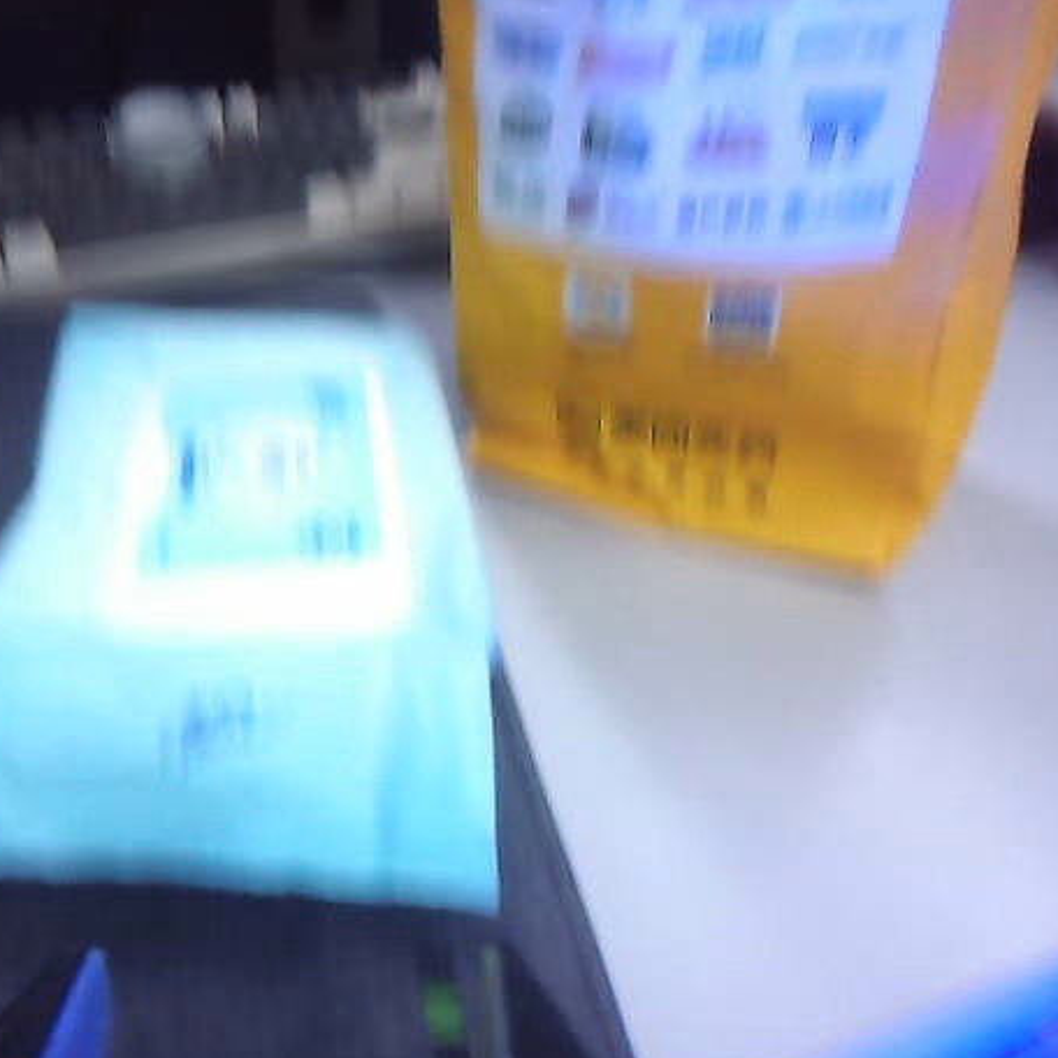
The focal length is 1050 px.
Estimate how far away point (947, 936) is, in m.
0.240
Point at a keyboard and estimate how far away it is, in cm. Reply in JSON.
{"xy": [170, 184], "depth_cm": 52.3}
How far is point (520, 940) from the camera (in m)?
0.221
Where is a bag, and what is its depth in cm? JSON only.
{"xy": [736, 184], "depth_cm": 27.0}
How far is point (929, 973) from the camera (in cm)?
23.3
